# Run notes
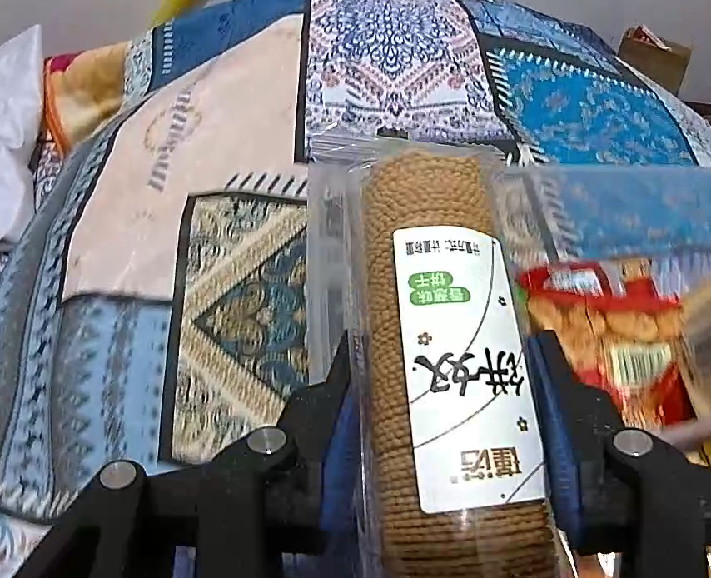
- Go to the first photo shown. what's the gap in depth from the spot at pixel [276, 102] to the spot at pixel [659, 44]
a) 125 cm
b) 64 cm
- b
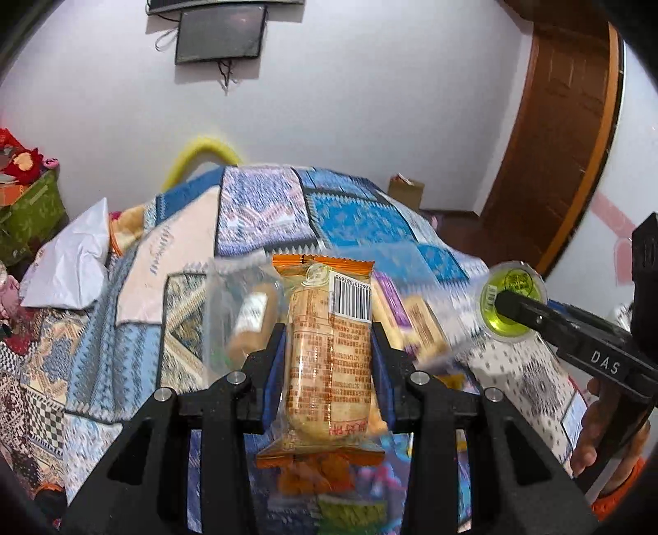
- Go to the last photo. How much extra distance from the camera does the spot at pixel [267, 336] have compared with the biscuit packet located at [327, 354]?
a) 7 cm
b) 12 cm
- b
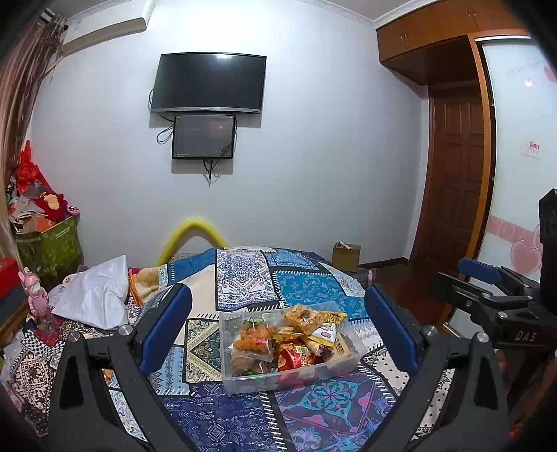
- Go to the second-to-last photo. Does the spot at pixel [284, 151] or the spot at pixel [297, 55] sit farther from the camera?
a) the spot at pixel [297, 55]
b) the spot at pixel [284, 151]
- b
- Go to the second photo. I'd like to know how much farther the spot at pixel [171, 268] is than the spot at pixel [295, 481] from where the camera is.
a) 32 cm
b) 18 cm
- b
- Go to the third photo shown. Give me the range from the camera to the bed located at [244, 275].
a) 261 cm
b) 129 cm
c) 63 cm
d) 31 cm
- c
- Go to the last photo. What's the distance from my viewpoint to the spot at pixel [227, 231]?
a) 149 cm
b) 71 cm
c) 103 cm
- a
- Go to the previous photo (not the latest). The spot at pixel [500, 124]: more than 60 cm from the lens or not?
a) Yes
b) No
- a
